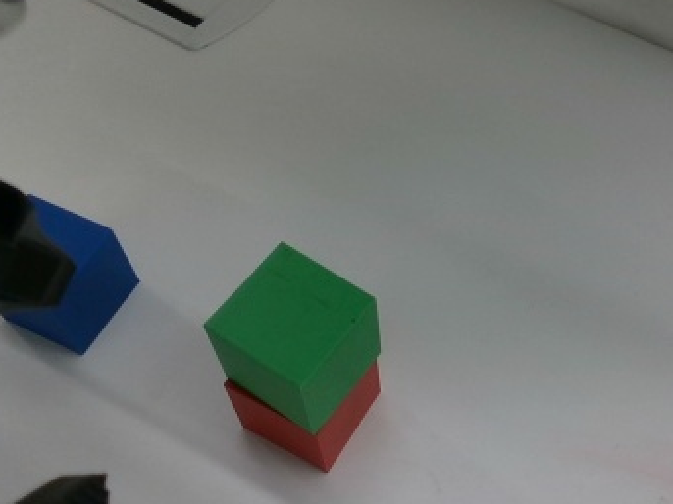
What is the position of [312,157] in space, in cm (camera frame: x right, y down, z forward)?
(-1.4, -5.7, 54.4)

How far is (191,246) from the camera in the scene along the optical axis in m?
0.52

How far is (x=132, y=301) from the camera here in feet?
1.64

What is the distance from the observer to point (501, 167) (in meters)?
0.53

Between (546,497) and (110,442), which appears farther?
(110,442)

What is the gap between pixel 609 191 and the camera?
0.52m

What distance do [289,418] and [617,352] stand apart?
0.600 feet

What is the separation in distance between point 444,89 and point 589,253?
0.15 meters

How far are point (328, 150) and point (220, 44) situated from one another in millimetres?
111

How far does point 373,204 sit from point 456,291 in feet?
0.25

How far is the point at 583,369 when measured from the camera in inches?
17.98

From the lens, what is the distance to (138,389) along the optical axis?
0.47 m

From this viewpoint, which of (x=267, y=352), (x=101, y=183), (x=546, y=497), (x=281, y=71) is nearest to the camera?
(x=267, y=352)

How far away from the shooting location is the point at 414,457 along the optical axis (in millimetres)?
439

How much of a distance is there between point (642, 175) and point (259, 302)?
10.66 inches

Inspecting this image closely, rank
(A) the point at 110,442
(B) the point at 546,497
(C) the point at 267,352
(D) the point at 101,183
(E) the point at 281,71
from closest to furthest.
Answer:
(C) the point at 267,352 → (B) the point at 546,497 → (A) the point at 110,442 → (D) the point at 101,183 → (E) the point at 281,71

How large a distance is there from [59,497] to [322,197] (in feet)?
1.41

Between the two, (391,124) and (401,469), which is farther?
(391,124)

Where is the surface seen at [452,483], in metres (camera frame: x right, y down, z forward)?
(0.057, 0.114, 0.430)

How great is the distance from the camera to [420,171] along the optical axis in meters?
0.54

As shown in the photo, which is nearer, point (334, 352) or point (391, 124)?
point (334, 352)

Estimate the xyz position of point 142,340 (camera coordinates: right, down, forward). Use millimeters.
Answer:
(-102, 47, 486)

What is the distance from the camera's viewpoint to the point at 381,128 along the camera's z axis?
554 millimetres
